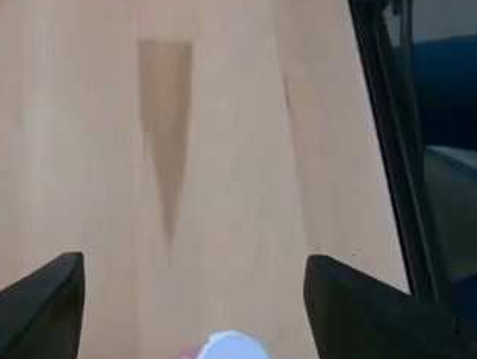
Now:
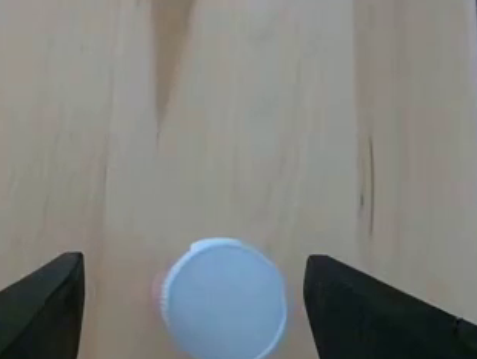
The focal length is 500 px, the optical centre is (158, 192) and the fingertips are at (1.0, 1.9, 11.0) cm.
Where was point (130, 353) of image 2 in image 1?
out of view
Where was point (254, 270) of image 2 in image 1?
[254, 353]
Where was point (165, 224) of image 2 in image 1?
[183, 324]
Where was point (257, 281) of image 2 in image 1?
out of view
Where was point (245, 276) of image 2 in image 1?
[249, 357]
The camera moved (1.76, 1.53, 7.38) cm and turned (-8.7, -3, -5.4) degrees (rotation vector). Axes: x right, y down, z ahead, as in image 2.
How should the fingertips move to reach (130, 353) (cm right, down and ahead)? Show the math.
Same point in image 1: out of view, so can't triangulate
Depth by eye ≈ 16.5 cm
Right of the camera = (x − centre x) × depth ÷ focal length = (130 − 158) × 16.5 ÷ 500 = -0.9 cm
Down from the camera = (y − centre y) × depth ÷ focal length = (353 − 192) × 16.5 ÷ 500 = 5.3 cm
Offset = (right, down, depth) − fingertips = (-0.9, 5.3, 16.5) − (1.0, 1.9, 11.0) = (-1.9, 3.4, 5.5) cm
Between the fingers? no
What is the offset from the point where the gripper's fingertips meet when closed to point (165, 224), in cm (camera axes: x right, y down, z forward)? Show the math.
Same point in image 1: (183, 324)
Lens distortion: small
Without the rotation = (183, 324) rotated by (8.7, 3, 5.4) degrees = (200, 249)
Shift in x = 200 − 165 = 35 px
Pixels from centre = 200 − 158 = 42 px
Depth = (focal length × move right − pixels from centre × move ahead) ÷ shift = (500 × 1.76 − 42 × 7.38) ÷ 35 = (880 − 309.96) ÷ 35 = 570.04 ÷ 35 = 16.3 cm
Right of the camera = (x − centre x) × depth ÷ focal length = (165 − 158) × 16.3 ÷ 500 = 0.2 cm
Down from the camera = (y − centre y) × depth ÷ focal length = (224 − 192) × 16.3 ÷ 500 = 1.0 cm
Offset = (right, down, depth) − fingertips = (0.2, 1.0, 16.3) − (1.0, 1.9, 11.0) = (-0.8, -0.9, 5.3) cm
Between the fingers? no
